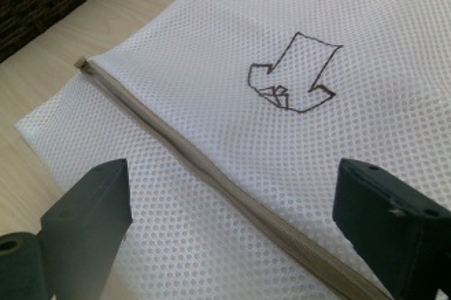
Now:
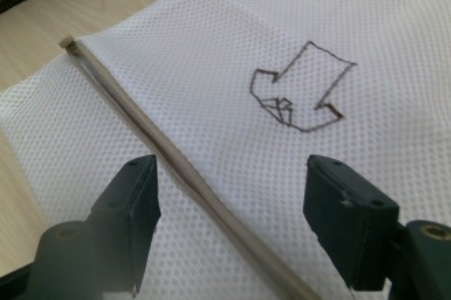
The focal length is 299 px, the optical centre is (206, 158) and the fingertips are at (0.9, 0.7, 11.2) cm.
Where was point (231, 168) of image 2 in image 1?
[236, 151]
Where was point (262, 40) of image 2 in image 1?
[254, 38]
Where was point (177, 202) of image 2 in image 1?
[191, 186]
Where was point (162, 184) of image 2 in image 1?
[176, 172]
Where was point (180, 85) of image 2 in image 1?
[184, 86]
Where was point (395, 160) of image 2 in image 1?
[388, 127]
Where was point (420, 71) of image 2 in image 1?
[402, 44]
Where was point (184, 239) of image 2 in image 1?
[201, 217]
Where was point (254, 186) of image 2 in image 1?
[259, 164]
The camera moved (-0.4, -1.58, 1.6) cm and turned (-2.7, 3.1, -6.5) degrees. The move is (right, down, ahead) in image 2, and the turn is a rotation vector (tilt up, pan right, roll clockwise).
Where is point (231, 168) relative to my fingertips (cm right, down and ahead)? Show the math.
In image 1: (236, 151)
Lens distortion: small
Without the rotation = (236, 151) rotated by (2.7, -3.1, 6.5) degrees = (221, 139)
Parallax in y = 139 - 168 = -29 px
Pixels from centre = 139 - 158 = -19 px
Depth = (focal length * move down - pixels from centre * move ahead) / parallax = (299 * (-1.58) - (-19) * 1.6) / (-29) = (-472.42 - (-30.4)) / (-29) = -442.02 / (-29) = 15.2 cm
Right of the camera = (x - centre x) * depth / focal length = (231 - 206) * 15.2 / 299 = 1.3 cm
Down from the camera = (y - centre y) * depth / focal length = (168 - 158) * 15.2 / 299 = 0.5 cm
From the fingertips = (right, down, depth) - fingertips = (1.3, 0.5, 15.2) - (0.9, 0.7, 11.2) = (0.4, -0.2, 4.0) cm
Would the fingertips close on that exact spot? no
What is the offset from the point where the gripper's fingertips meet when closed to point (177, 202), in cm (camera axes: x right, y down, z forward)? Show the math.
In image 1: (191, 186)
Lens distortion: small
Without the rotation = (191, 186) rotated by (2.7, -3.1, 6.5) degrees = (173, 169)
Parallax in y = 169 - 202 = -33 px
Pixels from centre = 169 - 158 = 11 px
Depth = (focal length * move down - pixels from centre * move ahead) / parallax = (299 * (-1.58) - 11 * 1.6) / (-33) = (-472.42 - 17.6) / (-33) = -490.02 / (-33) = 14.8 cm
Right of the camera = (x - centre x) * depth / focal length = (177 - 206) * 14.8 / 299 = -1.4 cm
Down from the camera = (y - centre y) * depth / focal length = (202 - 158) * 14.8 / 299 = 2.2 cm
From the fingertips = (right, down, depth) - fingertips = (-1.4, 2.2, 14.8) - (0.9, 0.7, 11.2) = (-2.3, 1.5, 3.6) cm
Would the fingertips close on that exact spot? no
